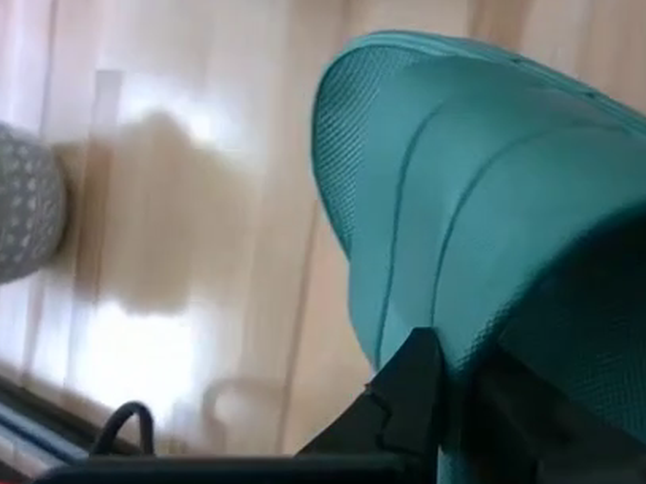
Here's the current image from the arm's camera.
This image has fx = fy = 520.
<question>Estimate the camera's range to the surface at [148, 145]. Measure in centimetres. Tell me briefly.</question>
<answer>The distance from the camera to the surface at [148, 145] is 29.7 centimetres.</answer>
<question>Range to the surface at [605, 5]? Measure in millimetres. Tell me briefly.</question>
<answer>The estimated depth of the surface at [605, 5] from the camera is 175 millimetres.</answer>
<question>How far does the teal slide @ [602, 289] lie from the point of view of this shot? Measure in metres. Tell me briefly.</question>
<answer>The camera sees the teal slide @ [602, 289] at a depth of 0.114 metres.</answer>
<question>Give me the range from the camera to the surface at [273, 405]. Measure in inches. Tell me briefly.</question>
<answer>The z-distance from the camera to the surface at [273, 405] is 10.0 inches.</answer>
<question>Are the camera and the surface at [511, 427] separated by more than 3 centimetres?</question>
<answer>Yes.</answer>
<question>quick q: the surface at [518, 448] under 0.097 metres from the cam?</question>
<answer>Yes.</answer>
